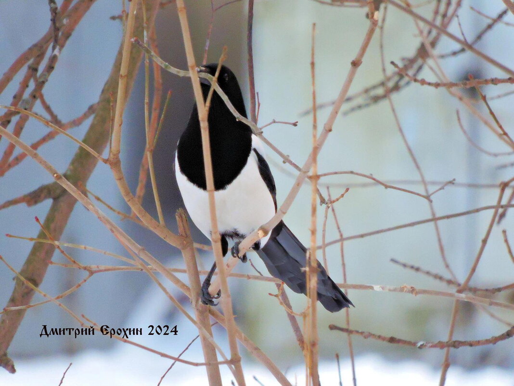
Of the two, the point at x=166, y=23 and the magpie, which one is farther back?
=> The point at x=166, y=23.
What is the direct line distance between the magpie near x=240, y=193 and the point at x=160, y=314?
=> 0.48 metres.
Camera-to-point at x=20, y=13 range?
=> 1.15 metres.
